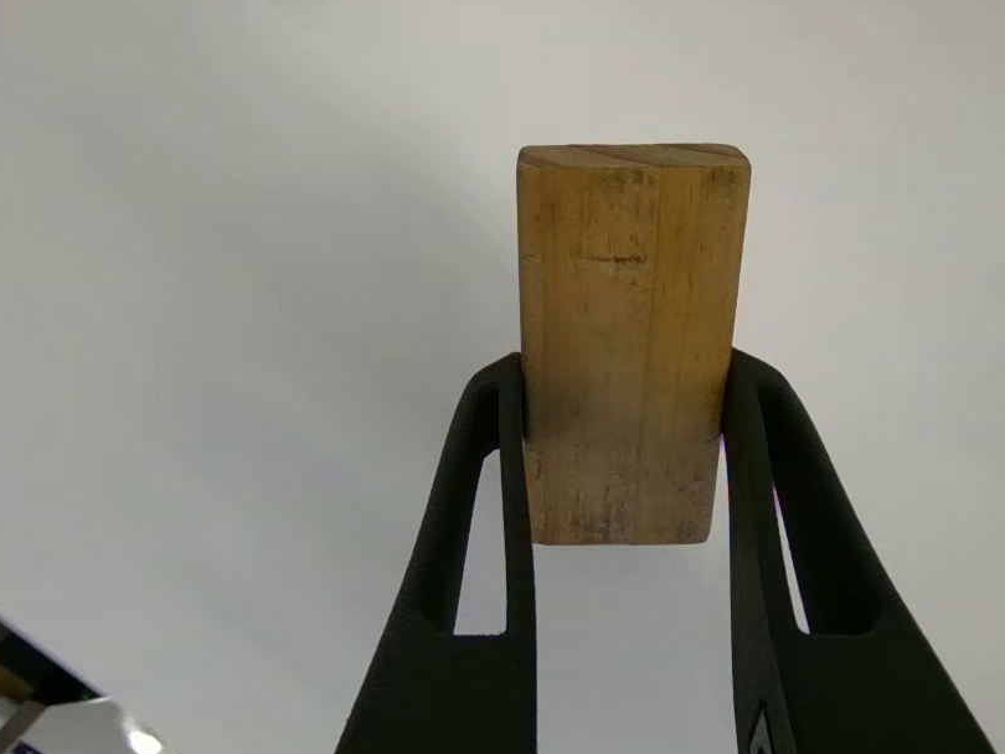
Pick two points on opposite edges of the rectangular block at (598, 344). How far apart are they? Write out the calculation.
Real size ≈ 3.2 cm
Edge pixels: (521, 344), (731, 344)
Apparent size = 731 - 521 = 210 px
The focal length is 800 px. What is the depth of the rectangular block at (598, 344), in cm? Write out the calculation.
Distance from the camera = focal length · real size / apparent size = 800 · 3.2 / 210 = 12.2 cm
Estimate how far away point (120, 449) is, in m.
0.265
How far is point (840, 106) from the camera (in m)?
0.261
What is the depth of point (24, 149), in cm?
24.9
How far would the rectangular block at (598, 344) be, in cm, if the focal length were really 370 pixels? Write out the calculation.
Distance from the camera = focal length · real size / apparent size = 370 · 3.2 / 210 = 5.6 cm
